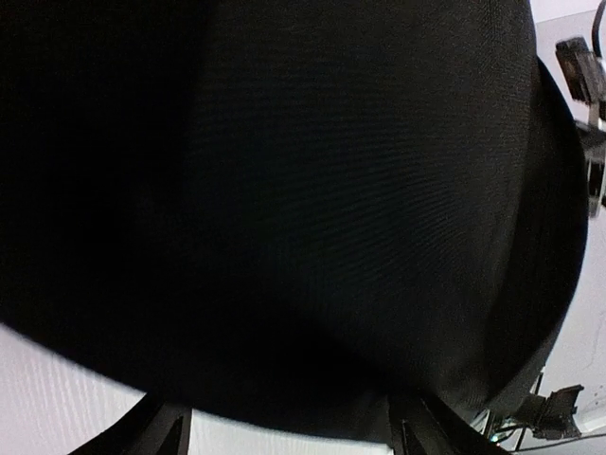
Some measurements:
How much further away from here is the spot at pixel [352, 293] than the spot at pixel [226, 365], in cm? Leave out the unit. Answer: 2.2
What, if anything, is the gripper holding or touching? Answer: Its fingertips are at the edge of a large black, fabric-like item, but it isn't clear whether they are touching or holding it.
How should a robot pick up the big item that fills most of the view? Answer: Pinch an edge gently
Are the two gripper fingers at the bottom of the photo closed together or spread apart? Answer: They are spread apart, with a clear gap between them.
